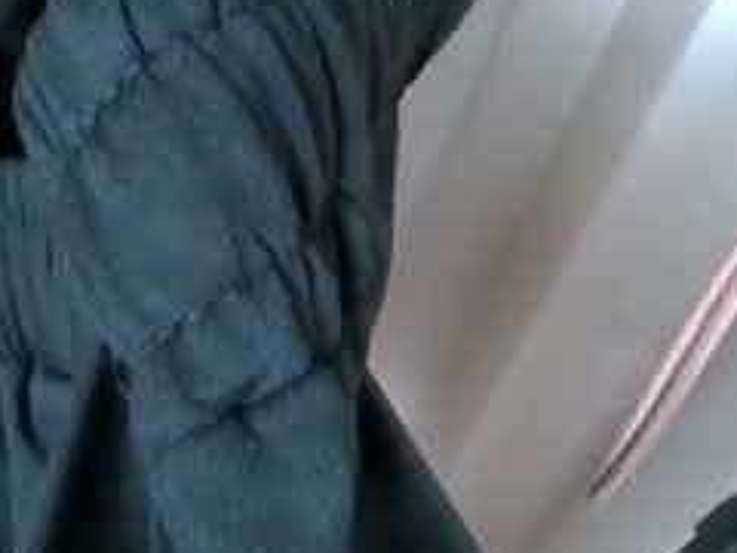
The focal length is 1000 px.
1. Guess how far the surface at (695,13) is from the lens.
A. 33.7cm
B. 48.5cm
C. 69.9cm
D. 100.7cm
C.
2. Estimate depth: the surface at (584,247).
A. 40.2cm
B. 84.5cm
B.
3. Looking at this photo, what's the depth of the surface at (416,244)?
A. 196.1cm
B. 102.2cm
B.
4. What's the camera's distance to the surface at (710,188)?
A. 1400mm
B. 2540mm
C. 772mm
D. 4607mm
C.
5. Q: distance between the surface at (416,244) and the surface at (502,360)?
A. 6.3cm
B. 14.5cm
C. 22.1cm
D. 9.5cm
B.
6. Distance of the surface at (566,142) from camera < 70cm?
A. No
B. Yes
A.
